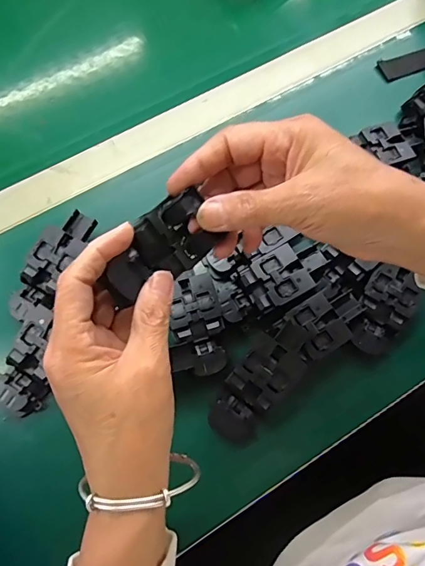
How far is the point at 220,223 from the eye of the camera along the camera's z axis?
24.7 centimetres

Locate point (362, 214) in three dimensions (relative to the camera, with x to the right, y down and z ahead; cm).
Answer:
(7.6, -3.5, 21.7)

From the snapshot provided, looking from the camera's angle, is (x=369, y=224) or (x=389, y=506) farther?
(x=389, y=506)

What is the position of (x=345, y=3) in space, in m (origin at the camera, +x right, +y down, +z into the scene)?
(0.154, -0.325, 0.497)

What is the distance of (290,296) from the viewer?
344 millimetres

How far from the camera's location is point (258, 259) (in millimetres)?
357

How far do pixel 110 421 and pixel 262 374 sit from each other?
5.58 inches

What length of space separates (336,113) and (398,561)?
0.395m

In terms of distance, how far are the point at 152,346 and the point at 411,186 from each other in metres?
0.158

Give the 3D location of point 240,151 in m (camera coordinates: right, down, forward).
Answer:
(0.016, -0.075, 0.244)

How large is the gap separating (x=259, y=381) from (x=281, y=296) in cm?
7.0

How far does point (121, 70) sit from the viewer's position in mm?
461

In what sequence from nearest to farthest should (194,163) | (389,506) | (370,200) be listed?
(370,200) → (194,163) → (389,506)

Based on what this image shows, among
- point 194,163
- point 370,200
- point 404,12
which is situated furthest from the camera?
point 404,12

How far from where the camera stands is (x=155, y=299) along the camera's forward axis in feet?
0.801

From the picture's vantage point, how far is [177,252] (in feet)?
0.859

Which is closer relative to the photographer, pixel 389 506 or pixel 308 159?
pixel 308 159

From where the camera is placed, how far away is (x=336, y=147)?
227 mm

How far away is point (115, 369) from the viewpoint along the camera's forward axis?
0.731ft

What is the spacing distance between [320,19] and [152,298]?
440mm

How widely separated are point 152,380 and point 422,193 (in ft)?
0.555

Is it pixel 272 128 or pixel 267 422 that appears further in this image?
pixel 267 422

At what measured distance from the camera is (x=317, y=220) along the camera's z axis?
0.728ft
